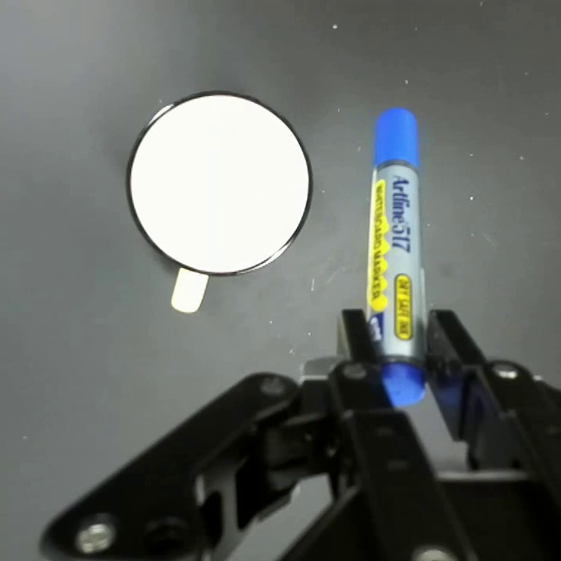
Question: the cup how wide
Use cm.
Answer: About 9.4 centimetres

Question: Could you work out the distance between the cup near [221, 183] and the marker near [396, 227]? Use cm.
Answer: About 12.2 centimetres

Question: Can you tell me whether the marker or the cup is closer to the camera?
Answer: The marker

